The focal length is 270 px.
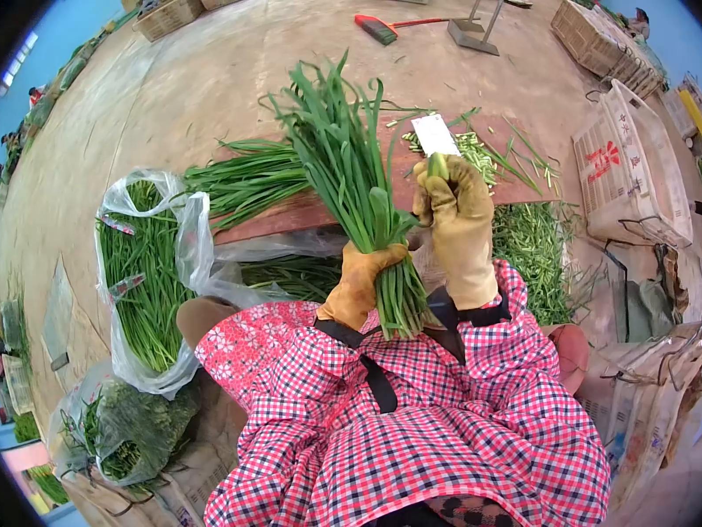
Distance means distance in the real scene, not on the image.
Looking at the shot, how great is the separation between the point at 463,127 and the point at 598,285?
1.026 meters

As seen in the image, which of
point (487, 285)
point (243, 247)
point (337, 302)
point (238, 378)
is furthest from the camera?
point (243, 247)

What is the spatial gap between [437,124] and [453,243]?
1.525 feet

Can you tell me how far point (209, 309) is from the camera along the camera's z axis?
1.558 feet

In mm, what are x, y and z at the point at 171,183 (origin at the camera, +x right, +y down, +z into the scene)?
(-482, -214, 581)

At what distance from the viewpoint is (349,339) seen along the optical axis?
0.368 m

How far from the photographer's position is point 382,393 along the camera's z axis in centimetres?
38.1

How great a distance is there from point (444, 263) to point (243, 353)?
378 mm

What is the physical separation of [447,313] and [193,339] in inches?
17.52

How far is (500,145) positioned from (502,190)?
0.476ft

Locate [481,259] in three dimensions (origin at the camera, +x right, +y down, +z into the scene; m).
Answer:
(0.132, -0.004, 0.251)

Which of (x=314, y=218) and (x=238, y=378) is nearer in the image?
(x=238, y=378)

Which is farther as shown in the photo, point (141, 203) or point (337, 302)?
point (141, 203)

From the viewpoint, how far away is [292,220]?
581mm

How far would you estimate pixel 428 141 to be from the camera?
0.562m

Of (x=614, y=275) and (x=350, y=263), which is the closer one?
(x=350, y=263)

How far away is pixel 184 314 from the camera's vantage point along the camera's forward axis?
0.435 m

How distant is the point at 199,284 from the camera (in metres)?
0.514

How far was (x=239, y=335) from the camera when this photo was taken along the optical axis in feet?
1.504

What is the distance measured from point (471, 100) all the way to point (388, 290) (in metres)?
1.155

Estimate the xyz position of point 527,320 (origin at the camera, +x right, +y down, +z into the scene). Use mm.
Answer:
(235, 75, 298)

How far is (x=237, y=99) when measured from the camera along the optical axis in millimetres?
1064

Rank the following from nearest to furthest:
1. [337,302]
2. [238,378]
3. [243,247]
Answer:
1. [337,302]
2. [238,378]
3. [243,247]
